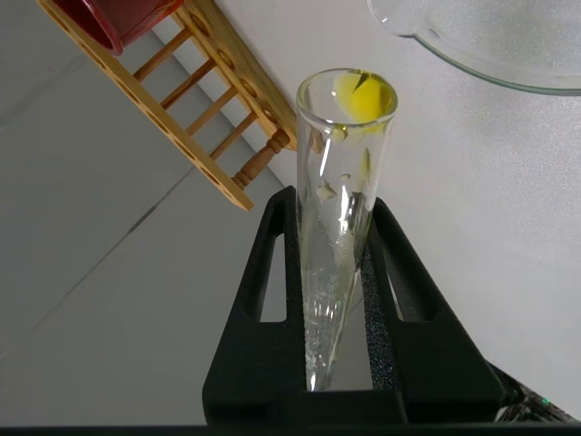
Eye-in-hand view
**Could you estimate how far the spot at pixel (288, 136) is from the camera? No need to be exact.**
14 in.

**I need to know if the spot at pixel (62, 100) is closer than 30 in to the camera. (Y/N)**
Y.

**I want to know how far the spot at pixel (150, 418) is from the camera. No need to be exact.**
24 in.

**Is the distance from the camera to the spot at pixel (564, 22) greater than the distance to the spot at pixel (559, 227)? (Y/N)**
N.

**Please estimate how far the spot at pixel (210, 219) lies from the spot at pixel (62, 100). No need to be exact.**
9 in.

